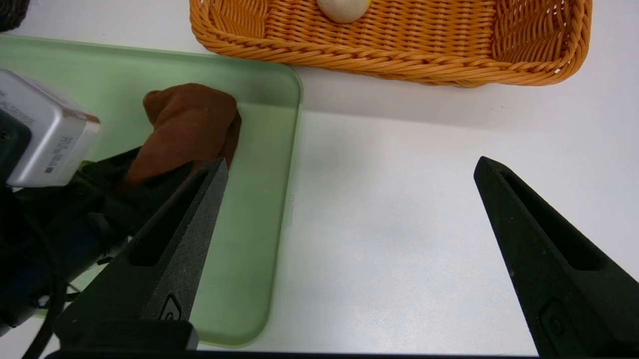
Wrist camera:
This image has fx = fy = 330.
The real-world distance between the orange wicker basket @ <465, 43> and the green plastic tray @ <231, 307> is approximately thirty-four centimetres.
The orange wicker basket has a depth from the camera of thirty-one centimetres.
